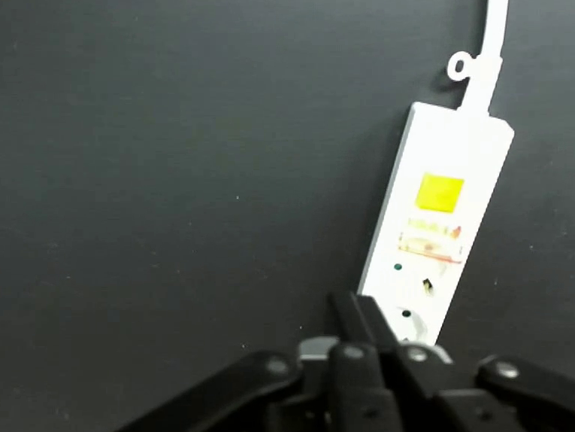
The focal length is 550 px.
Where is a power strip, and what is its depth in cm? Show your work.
Location: (455, 152)
Edges: (399, 147), (495, 184)
Size in pixels = sqrt((495 - 399)^2 + (184 - 147)^2) = 103 px
Physical size: about 5.5 cm
Depth = focal length * physical size / size in pixels = 550 * 5.5 / 103 = 29.4 cm
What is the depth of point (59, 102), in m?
0.35
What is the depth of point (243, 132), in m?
0.34
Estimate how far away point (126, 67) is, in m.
0.34
